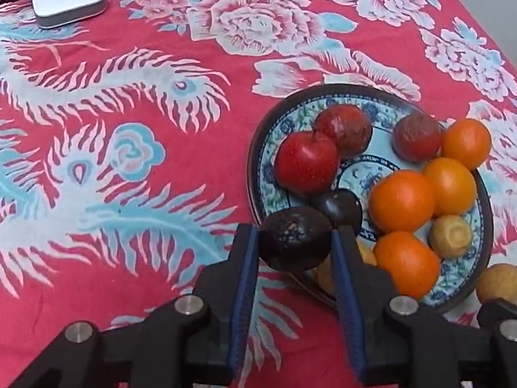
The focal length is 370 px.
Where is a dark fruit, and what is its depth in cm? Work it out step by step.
Position in the image: (343, 123)
Endpoints: (326, 108), (366, 148)
Size in the image = √((366 − 326)² + (148 − 108)²) = 57 px
Physical size ≈ 2.9 cm
Depth = focal length × physical size ÷ size in the image = 370 × 2.9 ÷ 57 = 18.8 cm
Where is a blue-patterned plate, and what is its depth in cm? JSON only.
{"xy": [294, 114], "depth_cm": 20.9}
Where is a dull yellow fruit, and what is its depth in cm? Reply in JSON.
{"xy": [503, 281], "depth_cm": 13.0}
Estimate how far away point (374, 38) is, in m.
0.313
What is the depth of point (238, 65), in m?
0.240
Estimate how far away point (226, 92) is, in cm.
22.3
